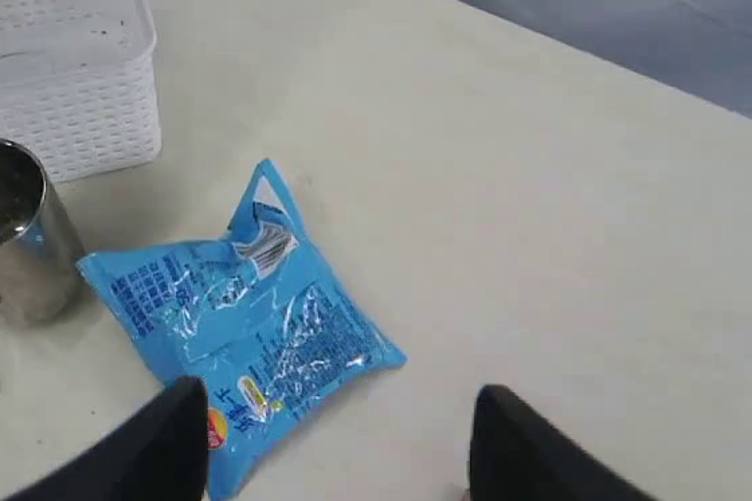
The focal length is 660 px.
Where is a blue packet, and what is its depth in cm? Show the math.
Pixel: (246, 309)
Edges: (158, 377), (335, 276)
Size in pixels = √((335 - 158)² + (377 - 276)²) = 204 px
True size ≈ 9.9 cm
Depth = focal length · true size / size in pixels = 660 · 9.9 / 204 = 32.0 cm
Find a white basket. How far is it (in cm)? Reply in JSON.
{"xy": [24, 54], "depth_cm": 44.7}
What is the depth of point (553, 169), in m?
0.427
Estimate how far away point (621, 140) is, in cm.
44.2
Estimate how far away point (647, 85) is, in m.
0.469
